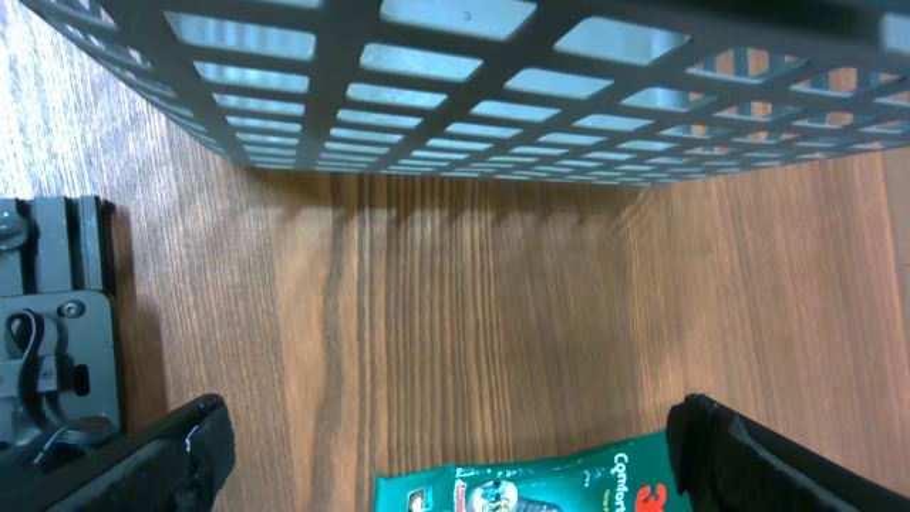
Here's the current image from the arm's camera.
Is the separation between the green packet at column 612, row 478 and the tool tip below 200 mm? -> no
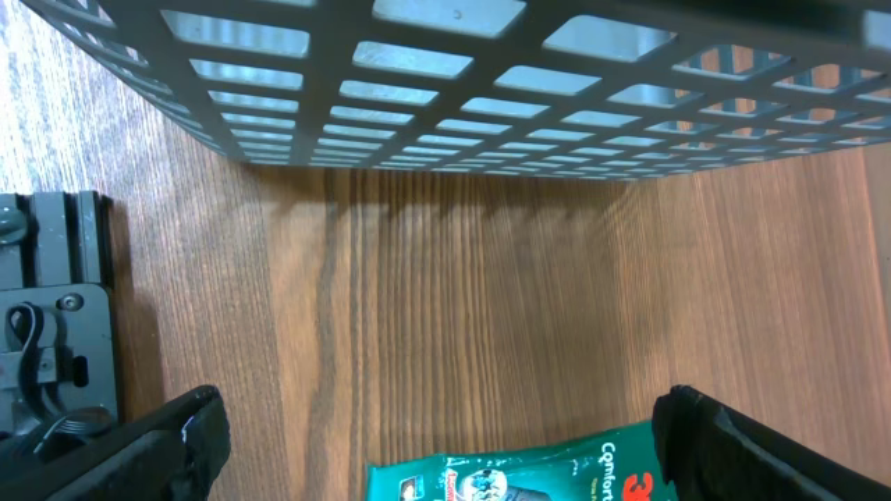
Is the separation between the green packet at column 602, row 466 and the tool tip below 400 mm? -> yes
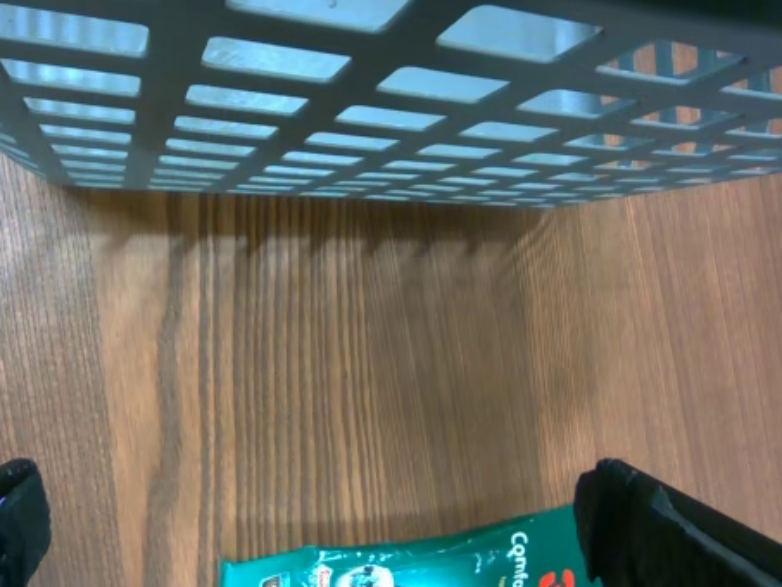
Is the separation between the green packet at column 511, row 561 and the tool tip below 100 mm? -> no
